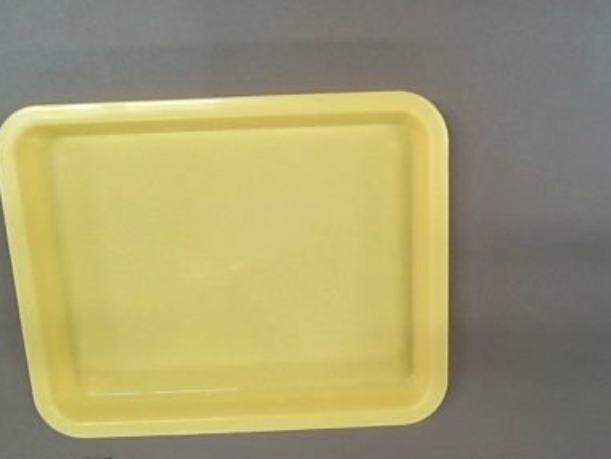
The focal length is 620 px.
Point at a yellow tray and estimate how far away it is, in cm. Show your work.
Location: (231, 260)
Opposite edges: (15, 274), (446, 255)
Span in the image = √((446 − 15)² + (274 − 255)²) = 431 px
Actual span ≈ 33.2 cm
Depth = focal length × actual span / span in the image = 620 × 33.2 / 431 = 47.8 cm
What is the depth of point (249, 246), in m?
0.50
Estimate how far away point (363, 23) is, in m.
0.47
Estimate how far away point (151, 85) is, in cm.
47.3
